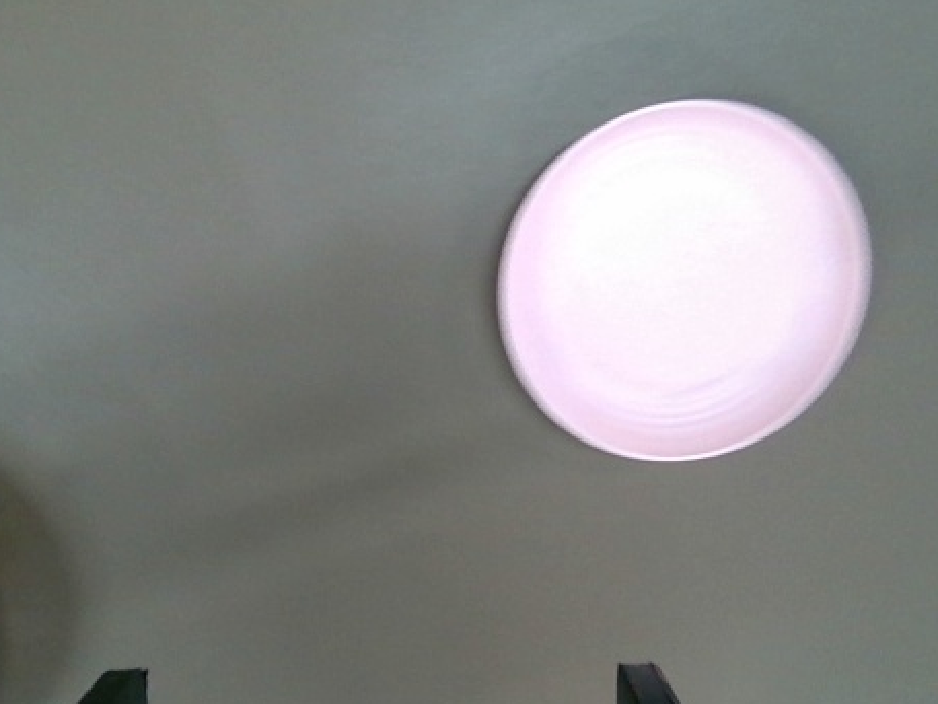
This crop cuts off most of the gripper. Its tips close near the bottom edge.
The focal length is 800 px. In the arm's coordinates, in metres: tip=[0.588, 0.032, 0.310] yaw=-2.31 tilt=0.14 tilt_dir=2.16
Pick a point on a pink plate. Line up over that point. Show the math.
Pink plate: at (686, 264)
Going straight down, the gripper lands at: (431, 357)
Offset right in the picture ≈ 0.144 m
Offset up in the picture ≈ 0.053 m
Picture right, in the arm's axes = (cos(yaw), sin(yaw)) = (cos(-2.31), sin(-2.31)) = (-0.674, -0.739)
Picture up, in the arm's axes = (-sin(yaw), cos(yaw)) = (0.739, -0.674)
Move = offset right · picture right + offset up · picture up = 0.144 · (-0.674, -0.739) + 0.053 · (0.739, -0.674) = (-0.058, -0.142) m
Goal = tip + move = (0.588, 0.032) + (-0.058, -0.142) = (0.530, -0.110) m
Distance to move = √((-0.058)² + (-0.142)²) = 0.153 m
Lined up to begin with (within 0.02 m)? 0.153 ≥ 0.02, so no
